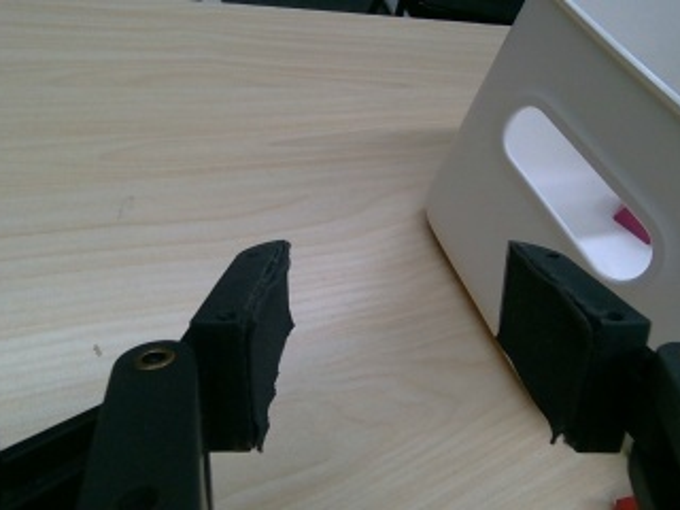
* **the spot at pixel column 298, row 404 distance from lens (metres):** 0.205
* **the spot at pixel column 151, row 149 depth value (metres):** 0.273
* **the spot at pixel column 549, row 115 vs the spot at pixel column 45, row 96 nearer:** spot at pixel column 549, row 115
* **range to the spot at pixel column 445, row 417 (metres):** 0.218
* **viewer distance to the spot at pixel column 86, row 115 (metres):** 0.277
